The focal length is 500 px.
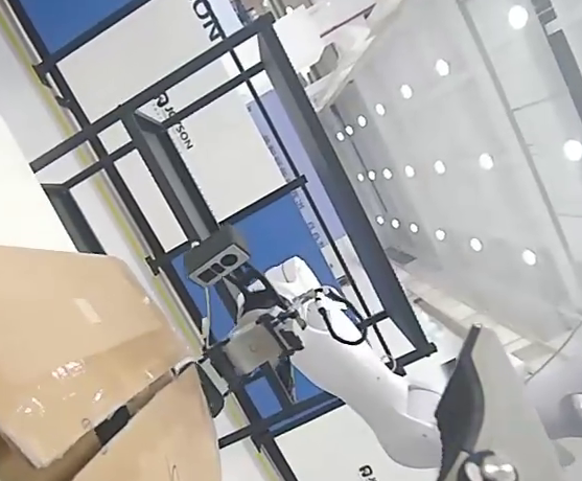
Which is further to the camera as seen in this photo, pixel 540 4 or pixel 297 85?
pixel 540 4

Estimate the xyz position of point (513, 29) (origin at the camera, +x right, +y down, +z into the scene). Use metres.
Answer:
(2.131, -2.013, 5.330)

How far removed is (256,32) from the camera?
41.77 inches

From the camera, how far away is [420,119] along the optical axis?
6265mm

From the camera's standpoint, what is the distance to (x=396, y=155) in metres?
6.379

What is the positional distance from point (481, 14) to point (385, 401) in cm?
581.1

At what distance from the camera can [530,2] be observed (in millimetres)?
5105

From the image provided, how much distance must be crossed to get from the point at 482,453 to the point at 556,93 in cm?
583.0

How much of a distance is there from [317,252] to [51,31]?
2.138 metres

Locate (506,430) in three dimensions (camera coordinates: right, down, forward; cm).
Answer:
(4.1, 3.6, 9.5)

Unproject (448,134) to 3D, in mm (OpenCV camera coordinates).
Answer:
(1826, -1219, 6295)

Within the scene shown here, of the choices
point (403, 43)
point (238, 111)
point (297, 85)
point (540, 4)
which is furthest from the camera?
point (403, 43)

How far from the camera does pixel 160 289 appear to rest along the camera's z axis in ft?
10.657

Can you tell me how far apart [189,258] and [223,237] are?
0.145 feet

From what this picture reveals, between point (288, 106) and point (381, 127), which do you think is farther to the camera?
point (381, 127)

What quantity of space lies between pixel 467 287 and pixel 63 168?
212.50 inches

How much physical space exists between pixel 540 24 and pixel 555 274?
8.439ft

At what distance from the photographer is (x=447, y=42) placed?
19.639 ft

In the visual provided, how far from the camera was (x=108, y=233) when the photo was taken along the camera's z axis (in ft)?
9.414

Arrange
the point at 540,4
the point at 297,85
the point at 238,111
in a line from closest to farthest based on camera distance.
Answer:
the point at 297,85
the point at 238,111
the point at 540,4

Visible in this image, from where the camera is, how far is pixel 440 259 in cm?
666.0

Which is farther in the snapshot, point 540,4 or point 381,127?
point 381,127

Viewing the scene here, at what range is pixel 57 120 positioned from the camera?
2.950 metres
